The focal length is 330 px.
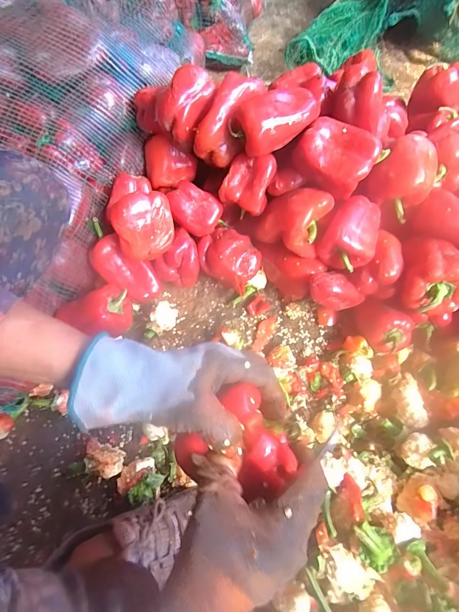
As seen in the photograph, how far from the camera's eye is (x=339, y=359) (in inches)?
18.96

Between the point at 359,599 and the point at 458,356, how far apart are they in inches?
11.64

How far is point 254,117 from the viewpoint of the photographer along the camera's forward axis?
0.386 meters

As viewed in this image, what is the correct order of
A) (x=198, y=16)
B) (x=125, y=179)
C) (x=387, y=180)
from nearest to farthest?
1. (x=387, y=180)
2. (x=125, y=179)
3. (x=198, y=16)

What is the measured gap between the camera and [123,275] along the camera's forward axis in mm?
504

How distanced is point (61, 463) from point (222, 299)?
32.2cm

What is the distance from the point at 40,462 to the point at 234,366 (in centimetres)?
35.4

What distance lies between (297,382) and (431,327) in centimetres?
19.8

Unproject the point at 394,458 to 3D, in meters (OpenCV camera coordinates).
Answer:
(0.207, 0.191, 0.418)

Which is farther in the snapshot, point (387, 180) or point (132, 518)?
point (387, 180)

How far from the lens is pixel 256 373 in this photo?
251mm

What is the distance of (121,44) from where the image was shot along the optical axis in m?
0.450

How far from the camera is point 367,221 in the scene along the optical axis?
425 mm

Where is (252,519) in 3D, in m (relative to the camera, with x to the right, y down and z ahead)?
(0.015, 0.137, 0.215)

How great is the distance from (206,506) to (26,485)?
329 millimetres

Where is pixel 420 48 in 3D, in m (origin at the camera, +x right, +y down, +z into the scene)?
(0.354, -0.478, 0.621)

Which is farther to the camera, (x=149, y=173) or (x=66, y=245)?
(x=149, y=173)

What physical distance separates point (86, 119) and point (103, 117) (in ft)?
0.080

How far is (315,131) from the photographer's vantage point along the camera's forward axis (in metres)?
0.396

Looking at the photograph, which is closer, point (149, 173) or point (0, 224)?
point (0, 224)

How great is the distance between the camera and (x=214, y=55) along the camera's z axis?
647 mm

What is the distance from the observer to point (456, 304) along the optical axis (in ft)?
1.346

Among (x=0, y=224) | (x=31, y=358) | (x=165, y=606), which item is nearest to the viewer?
(x=165, y=606)
